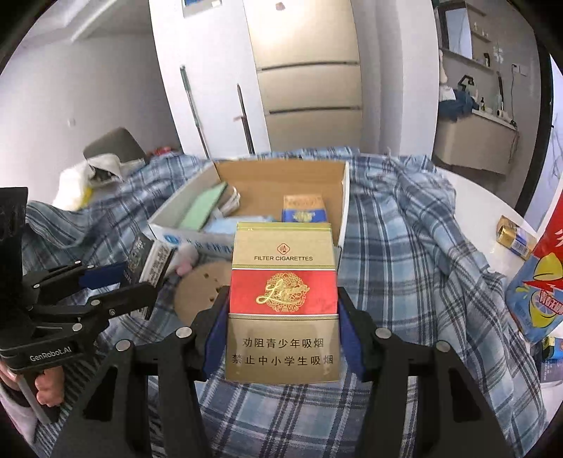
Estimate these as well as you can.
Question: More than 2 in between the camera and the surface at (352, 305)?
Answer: yes

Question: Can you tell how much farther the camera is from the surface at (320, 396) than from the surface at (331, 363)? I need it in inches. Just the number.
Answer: 1.4

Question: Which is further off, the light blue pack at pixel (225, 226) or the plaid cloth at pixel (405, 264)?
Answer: light blue pack

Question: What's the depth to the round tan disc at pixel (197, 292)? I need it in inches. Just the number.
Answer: 7.6

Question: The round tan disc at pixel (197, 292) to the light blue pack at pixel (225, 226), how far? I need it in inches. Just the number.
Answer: 3.3

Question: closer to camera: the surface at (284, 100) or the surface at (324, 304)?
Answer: surface at (324, 304)

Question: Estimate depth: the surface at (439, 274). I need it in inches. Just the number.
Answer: 6.8

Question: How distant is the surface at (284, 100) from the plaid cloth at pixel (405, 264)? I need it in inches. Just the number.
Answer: 41.5

